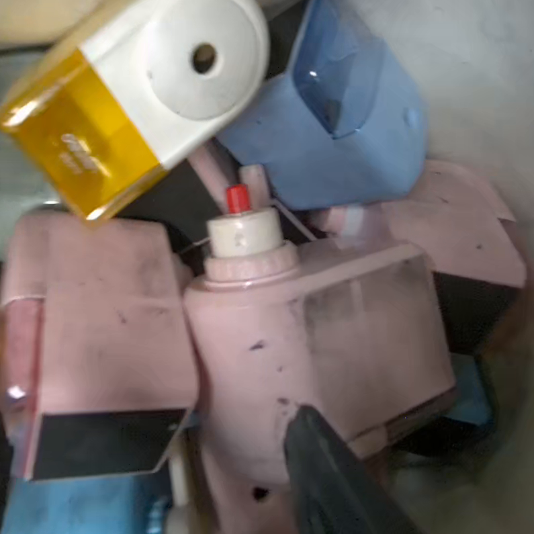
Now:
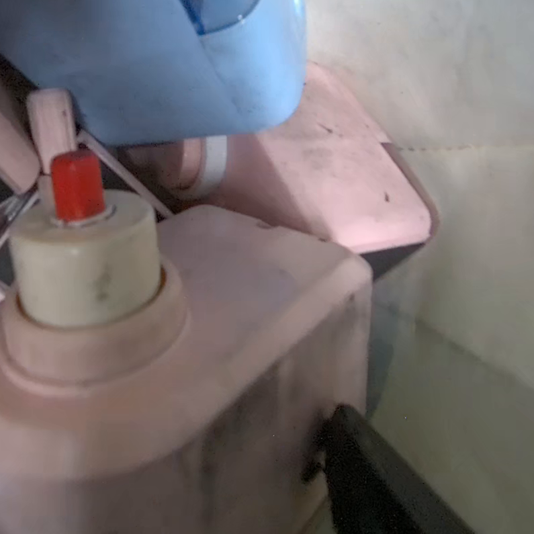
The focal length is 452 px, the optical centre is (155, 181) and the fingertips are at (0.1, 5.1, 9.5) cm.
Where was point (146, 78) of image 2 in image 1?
[308, 164]
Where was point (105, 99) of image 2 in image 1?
[288, 179]
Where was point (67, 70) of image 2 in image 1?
[266, 160]
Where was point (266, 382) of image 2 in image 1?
[341, 289]
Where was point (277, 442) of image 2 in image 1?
[359, 330]
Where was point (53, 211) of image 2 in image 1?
[227, 210]
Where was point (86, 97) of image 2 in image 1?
[277, 177]
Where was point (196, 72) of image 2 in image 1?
[334, 160]
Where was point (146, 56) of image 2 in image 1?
[306, 152]
